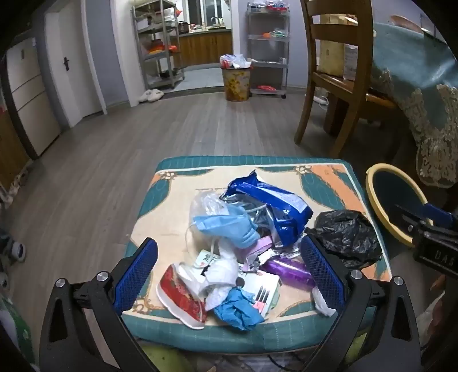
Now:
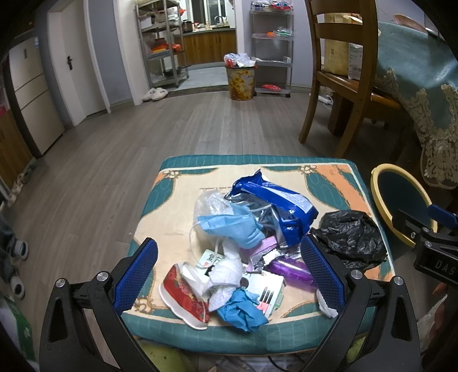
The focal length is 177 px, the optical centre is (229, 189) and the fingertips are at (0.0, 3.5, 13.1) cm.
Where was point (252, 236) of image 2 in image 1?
[248, 235]
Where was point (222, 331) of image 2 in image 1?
[219, 330]
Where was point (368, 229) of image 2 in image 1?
[363, 228]
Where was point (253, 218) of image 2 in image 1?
[248, 218]
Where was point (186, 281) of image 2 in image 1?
[183, 281]
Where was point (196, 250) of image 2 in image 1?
[192, 250]
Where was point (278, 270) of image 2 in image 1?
[273, 270]
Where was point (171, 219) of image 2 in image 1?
[167, 220]
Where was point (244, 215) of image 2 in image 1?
[239, 216]
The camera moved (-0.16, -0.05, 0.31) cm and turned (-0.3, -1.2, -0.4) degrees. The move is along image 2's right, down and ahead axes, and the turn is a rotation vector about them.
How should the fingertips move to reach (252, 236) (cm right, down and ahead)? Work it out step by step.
Same point in image 1: (248, 235)
Lens distortion: small
With the camera's turn undone = (248, 235) rotated by (0.3, 1.2, 0.4) degrees = (251, 234)
Disparity in y = 234 − 236 = -2 px, too small to triangulate
Estimated depth ≈ 21.6 cm
Right of the camera ≈ 2.9 cm
Down from the camera ≈ 5.9 cm
Offset = (right, down, depth) − fingertips = (2.9, 5.9, 21.6) − (0.0, 3.5, 13.1) = (2.9, 2.4, 8.5) cm
Would the fingertips close on that exact spot? no
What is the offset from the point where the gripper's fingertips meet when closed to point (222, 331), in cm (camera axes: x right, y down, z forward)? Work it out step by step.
Same point in image 1: (219, 330)
Lens distortion: too large to triangulate
Estimated depth ≈ 18.5 cm
Right of the camera ≈ -0.9 cm
Down from the camera ≈ 19.7 cm
Offset = (right, down, depth) − fingertips = (-0.9, 19.7, 18.5) − (0.0, 3.5, 13.1) = (-0.9, 16.2, 5.4) cm
Would the fingertips close on that exact spot? no
